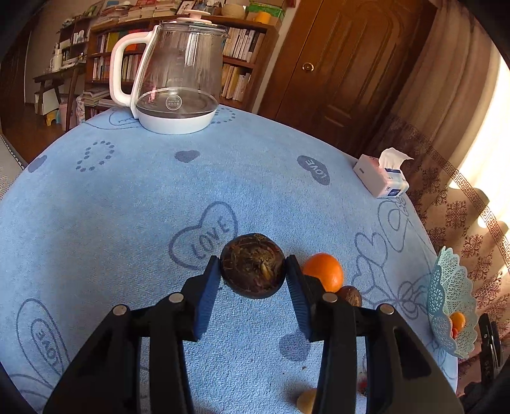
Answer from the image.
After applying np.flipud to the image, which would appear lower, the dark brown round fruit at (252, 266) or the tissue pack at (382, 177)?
the tissue pack
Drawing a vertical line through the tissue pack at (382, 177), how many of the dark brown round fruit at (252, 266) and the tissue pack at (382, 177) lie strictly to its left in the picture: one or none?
one
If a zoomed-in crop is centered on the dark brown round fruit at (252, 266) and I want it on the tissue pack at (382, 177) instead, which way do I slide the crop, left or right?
right
